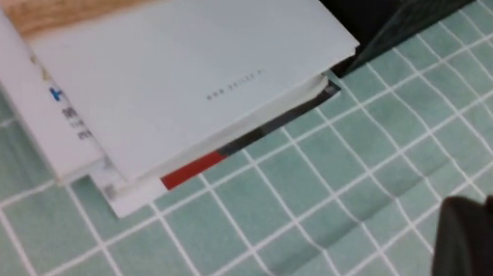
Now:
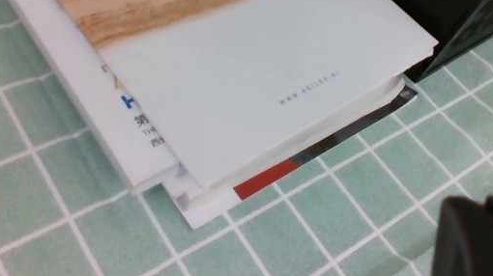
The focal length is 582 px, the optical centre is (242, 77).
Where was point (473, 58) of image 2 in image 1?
[395, 55]
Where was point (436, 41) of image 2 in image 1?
[357, 43]
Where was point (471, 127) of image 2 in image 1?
[388, 122]
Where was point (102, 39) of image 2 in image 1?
[32, 29]
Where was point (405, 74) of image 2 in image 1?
[330, 71]
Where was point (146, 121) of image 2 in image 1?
[74, 114]
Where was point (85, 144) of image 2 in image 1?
[13, 133]
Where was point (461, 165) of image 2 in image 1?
[377, 159]
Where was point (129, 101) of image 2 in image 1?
[57, 94]
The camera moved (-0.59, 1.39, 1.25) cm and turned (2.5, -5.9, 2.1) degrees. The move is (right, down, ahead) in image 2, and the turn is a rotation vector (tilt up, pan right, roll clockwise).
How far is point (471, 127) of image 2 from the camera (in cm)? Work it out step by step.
Same point in image 1: (388, 122)
Lens distortion: small
Without the rotation = (388, 122) rotated by (-2.5, 5.9, -2.1) degrees = (457, 143)
Shift in y = 143 - 127 = 16 px
Pixels from centre = 143 - 77 = 66 px
Depth = (focal length · move down - pixels from centre · move ahead) / shift = (582 · 1.39 - 66 · 1.25) / 16 = (808.98 - 82.5) / 16 = 726.48 / 16 = 45.4 cm
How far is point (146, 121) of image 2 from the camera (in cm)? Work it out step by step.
Same point in image 1: (74, 114)
Lens distortion: small
Without the rotation = (74, 114) rotated by (-2.5, 5.9, -2.1) degrees = (139, 143)
Shift in y = 143 - 121 = 22 px
Pixels from centre = 143 - 77 = 66 px
Depth = (focal length · move down - pixels from centre · move ahead) / shift = (582 · 1.39 - 66 · 1.25) / 22 = (808.98 - 82.5) / 22 = 726.48 / 22 = 33.0 cm
